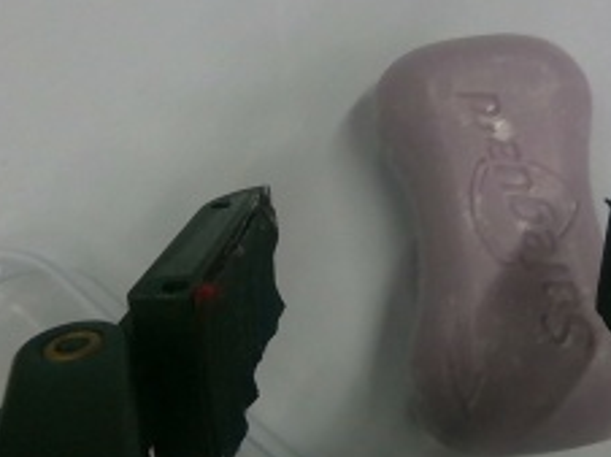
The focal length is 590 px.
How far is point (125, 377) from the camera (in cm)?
6.3
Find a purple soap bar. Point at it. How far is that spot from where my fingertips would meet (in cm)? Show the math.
Where the fingertips would meet: pixel (436, 253), depth ≈ 11.4 cm
Purple soap bar: pixel (528, 388), depth ≈ 11.1 cm
Forward = object depth − fingertip depth = 11.1 − 11.4 = -0.3 cm
Right of the fingertips ≈ 1.7 cm
Down from the fingertips ≈ 2.5 cm
Straight-line distance = √(forward² + right² + down²) = √((-0.3)² + 1.7² + 2.5²) = 3.0 cm
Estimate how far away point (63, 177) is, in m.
0.154
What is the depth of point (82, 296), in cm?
14.5
